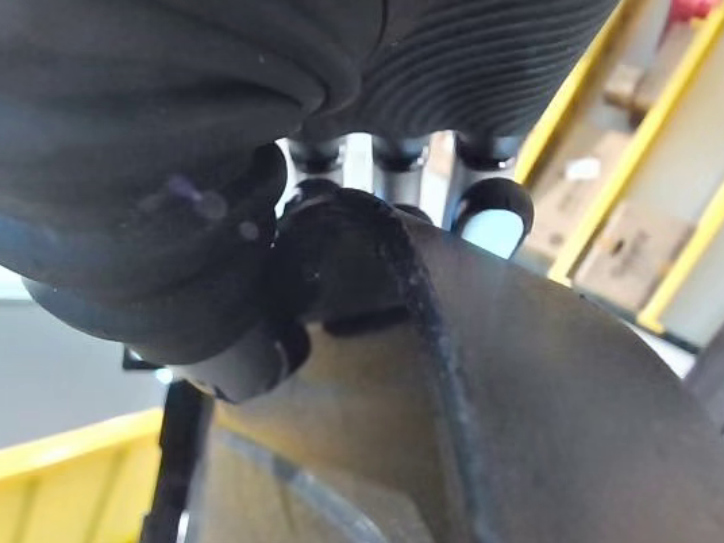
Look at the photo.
Operator: How far apart are the point at x=468, y=101 and the point at x=558, y=364 in real space, point to point? Roughly is fine. Use a full sentence.
Robot: The actual distance between the point at x=468, y=101 and the point at x=558, y=364 is close to 6 cm.
Operator: the point at x=558, y=364 vs the point at x=468, y=101, which is further away
Use a full sentence.
Robot: Depth comparison of the point at x=558, y=364 and the point at x=468, y=101: the farther is the point at x=468, y=101.
Operator: Which of the two, the point at x=493, y=247 or the point at x=250, y=262, is further from the camera? Use a full sentence.
Robot: Comparing the point at x=250, y=262 and the point at x=493, y=247, the more distant object is the point at x=493, y=247.
Operator: What's the depth to the point at x=662, y=527? Roughly is fine. Use a full sentence.
Robot: The scene depth at the point at x=662, y=527 is 7 cm.
Operator: For this image, determine the depth of the point at x=308, y=115. Roughly is fine. Use a full sentence.
Robot: From the lens, the point at x=308, y=115 is about 7 cm away.
Operator: I'd like the distance from the camera to the point at x=435, y=507. Roughly is fine. Use a full sentence.
Robot: The distance from the camera to the point at x=435, y=507 is 7 cm.
Operator: what is distance between the point at x=662, y=527 and the point at x=250, y=262
Roughly is fine. Use a full sentence.
Robot: The segment joining the point at x=662, y=527 and the point at x=250, y=262 has a length of 8 cm.
